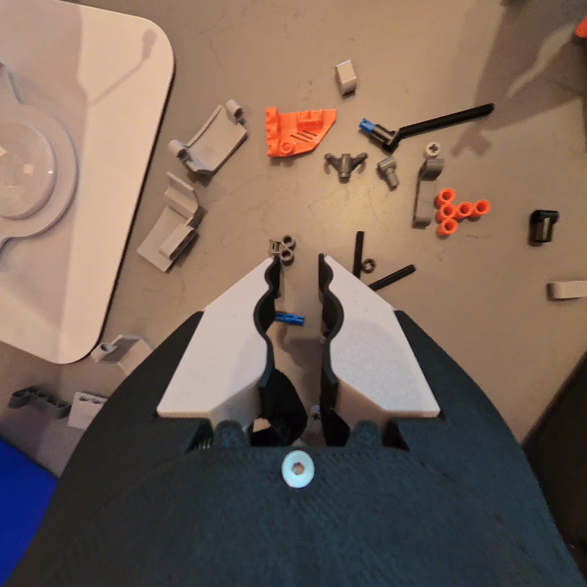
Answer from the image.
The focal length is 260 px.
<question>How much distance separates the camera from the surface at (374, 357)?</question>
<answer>7.6cm</answer>
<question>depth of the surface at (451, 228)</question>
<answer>13.6cm</answer>
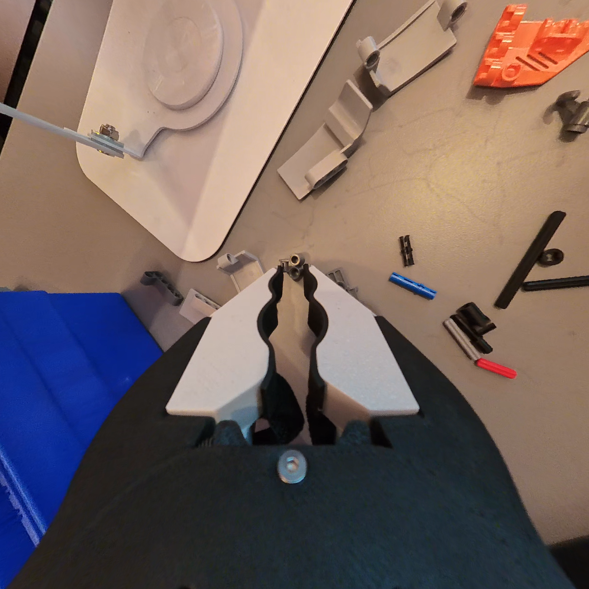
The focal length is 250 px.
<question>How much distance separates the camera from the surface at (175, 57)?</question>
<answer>15.6cm</answer>
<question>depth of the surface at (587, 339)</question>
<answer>11.2cm</answer>
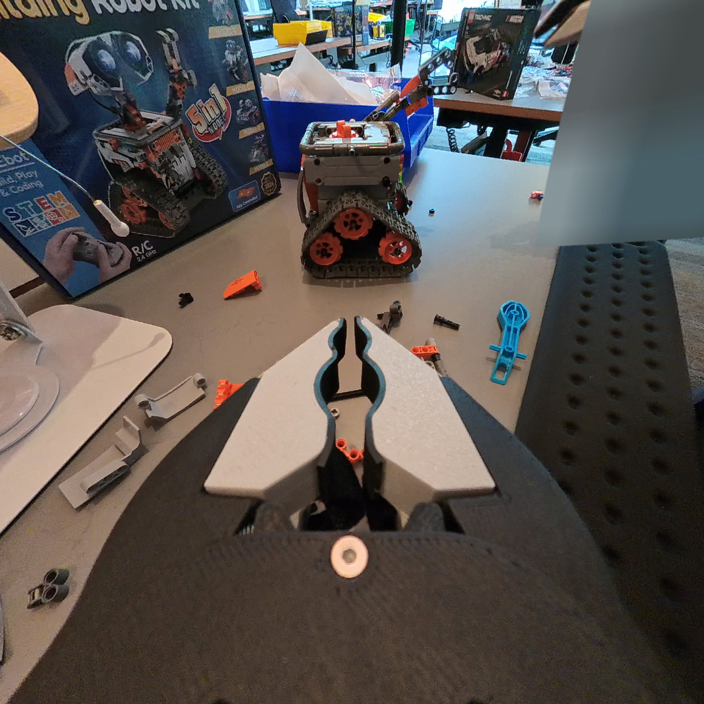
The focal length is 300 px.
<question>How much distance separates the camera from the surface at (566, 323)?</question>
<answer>25.0cm</answer>
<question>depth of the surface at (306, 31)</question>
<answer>201.5cm</answer>
